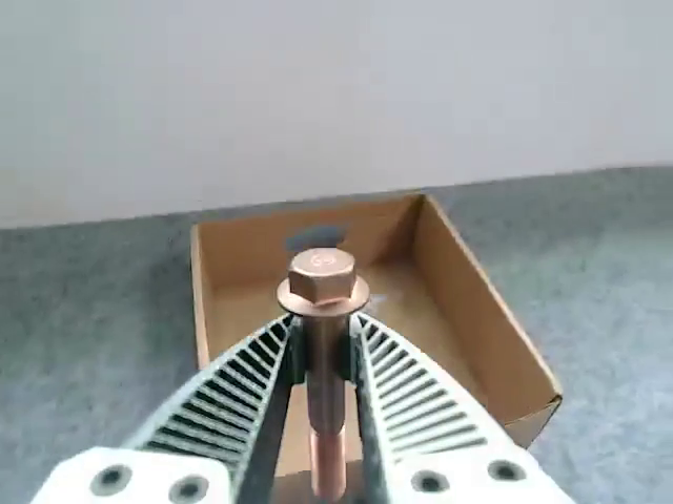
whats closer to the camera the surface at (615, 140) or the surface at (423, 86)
surface at (423, 86)
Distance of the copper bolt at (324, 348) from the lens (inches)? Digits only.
4.4
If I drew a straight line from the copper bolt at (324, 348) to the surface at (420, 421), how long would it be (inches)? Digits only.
1.3
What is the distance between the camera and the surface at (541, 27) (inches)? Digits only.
16.1
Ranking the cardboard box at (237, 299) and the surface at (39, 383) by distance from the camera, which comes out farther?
cardboard box at (237, 299)
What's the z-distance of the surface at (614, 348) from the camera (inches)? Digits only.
14.1
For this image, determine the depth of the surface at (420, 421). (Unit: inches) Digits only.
3.3
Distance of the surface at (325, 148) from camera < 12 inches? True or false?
False.
